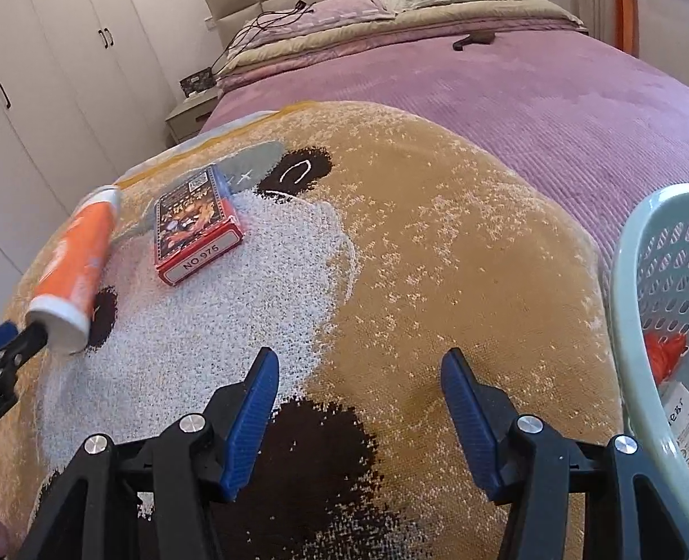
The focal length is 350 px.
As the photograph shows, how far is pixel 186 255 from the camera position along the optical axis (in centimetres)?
19.1

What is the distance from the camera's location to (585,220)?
0.383 metres

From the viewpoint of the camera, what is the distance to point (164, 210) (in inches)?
9.01

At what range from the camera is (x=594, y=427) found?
9.3 cm

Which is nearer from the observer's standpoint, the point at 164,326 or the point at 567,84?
the point at 164,326

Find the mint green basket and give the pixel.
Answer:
(639, 295)

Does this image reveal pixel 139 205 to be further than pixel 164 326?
Yes

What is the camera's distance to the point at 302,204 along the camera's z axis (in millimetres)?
211

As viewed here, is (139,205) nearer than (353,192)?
No

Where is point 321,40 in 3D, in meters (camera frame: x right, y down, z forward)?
(-0.109, -0.981, 1.180)

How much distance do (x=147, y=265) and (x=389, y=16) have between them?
1.470 meters

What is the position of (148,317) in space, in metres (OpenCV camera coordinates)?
(-0.123, 0.024, 0.192)

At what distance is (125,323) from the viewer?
0.197m

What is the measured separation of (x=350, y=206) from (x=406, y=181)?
0.036 meters

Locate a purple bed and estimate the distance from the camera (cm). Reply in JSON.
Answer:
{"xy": [532, 93], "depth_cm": 64.7}

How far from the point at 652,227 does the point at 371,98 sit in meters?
0.781

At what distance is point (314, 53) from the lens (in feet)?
4.009

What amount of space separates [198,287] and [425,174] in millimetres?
150

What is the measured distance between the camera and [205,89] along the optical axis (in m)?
1.905
